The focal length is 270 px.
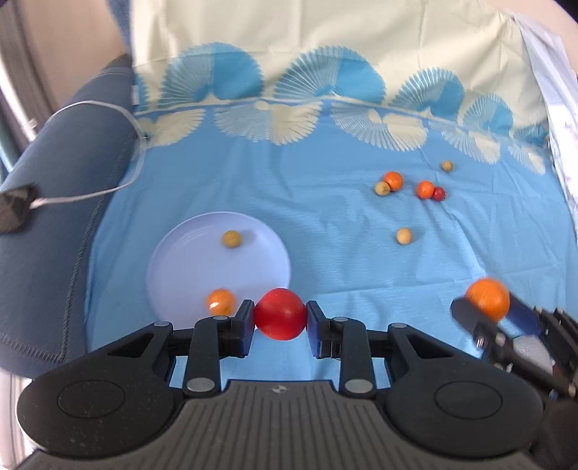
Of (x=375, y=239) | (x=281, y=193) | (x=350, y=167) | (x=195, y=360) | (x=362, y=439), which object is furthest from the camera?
(x=350, y=167)

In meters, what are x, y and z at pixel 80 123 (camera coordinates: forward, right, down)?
(0.363, -0.379, -0.222)

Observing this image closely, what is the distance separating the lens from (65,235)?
0.30m

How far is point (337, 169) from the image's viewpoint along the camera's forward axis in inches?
19.82

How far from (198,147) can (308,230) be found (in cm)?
30.4

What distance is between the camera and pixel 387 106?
1.906ft

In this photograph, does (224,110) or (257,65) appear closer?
(257,65)

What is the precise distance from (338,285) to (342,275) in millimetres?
18

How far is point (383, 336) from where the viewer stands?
0.310 ft

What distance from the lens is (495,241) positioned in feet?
1.38

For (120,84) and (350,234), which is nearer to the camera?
(350,234)

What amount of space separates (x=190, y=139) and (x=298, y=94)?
27.9cm

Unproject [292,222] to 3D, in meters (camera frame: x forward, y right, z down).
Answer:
(0.431, 0.017, -0.031)

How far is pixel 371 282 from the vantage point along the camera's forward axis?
37.4 cm

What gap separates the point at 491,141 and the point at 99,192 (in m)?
1.03

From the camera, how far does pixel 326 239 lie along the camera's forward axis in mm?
415

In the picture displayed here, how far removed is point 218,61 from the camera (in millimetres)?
513

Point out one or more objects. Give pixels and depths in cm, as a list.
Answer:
- white plate (180, 260): 37.4 cm
- blue cloth (325, 216): 44.1 cm
